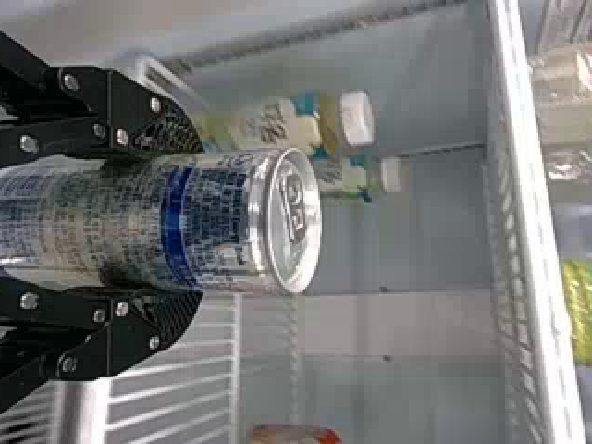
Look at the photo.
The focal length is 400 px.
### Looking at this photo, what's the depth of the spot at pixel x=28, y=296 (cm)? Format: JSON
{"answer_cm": 10.4}

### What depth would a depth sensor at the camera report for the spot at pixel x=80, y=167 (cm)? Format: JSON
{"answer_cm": 16.3}

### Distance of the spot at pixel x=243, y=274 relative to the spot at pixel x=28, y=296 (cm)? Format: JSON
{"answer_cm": 5.7}

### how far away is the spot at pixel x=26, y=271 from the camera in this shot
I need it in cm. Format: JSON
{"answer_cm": 16.5}

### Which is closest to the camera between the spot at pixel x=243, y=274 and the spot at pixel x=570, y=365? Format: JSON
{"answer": "spot at pixel x=243, y=274"}

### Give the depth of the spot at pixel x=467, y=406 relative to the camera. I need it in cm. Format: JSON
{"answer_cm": 48.4}

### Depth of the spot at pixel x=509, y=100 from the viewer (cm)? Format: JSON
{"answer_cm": 20.7}

